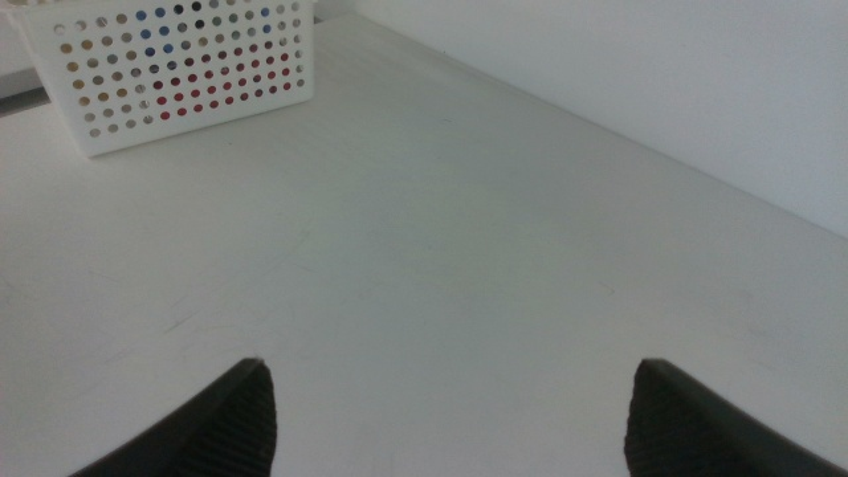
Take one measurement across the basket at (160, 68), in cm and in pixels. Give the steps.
True size ≈ 25.6 cm
Opposite edges: (40, 78), (313, 78)
Size in the image = 313 − 40 = 273 px
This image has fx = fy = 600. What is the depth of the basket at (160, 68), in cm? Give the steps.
Depth = focal length × true size / size in the image = 600 × 25.6 / 273 = 56.3 cm
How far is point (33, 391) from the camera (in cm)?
38.2
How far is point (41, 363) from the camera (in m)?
0.40
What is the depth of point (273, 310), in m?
0.44
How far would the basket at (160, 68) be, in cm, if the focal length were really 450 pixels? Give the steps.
Depth = focal length × true size / size in the image = 450 × 25.6 / 273 = 42.2 cm
